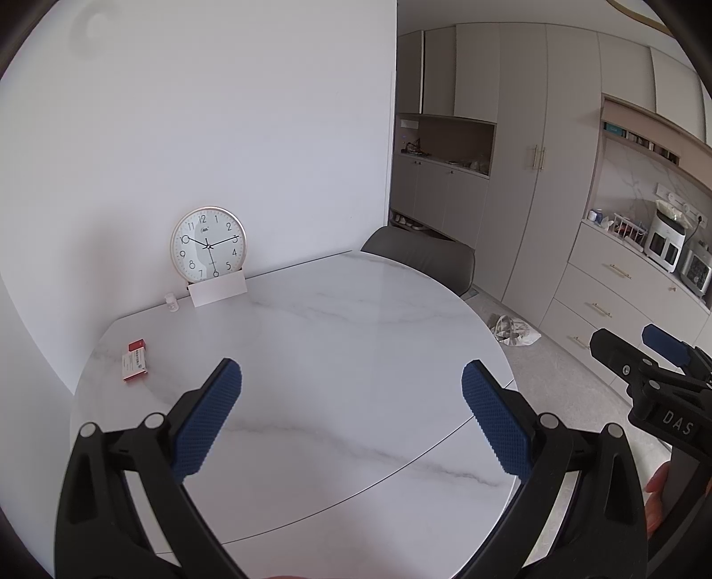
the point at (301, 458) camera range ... 44.5 cm
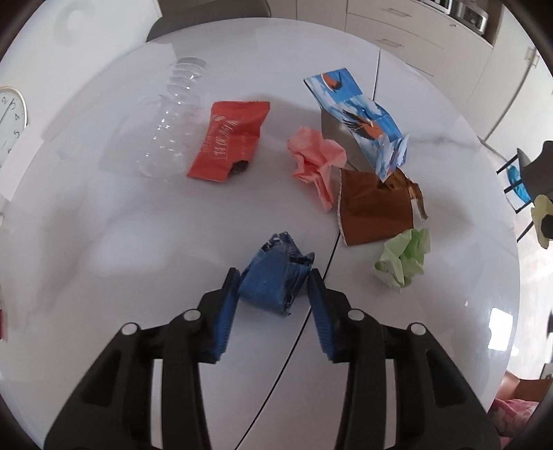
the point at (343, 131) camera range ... 14.6 cm
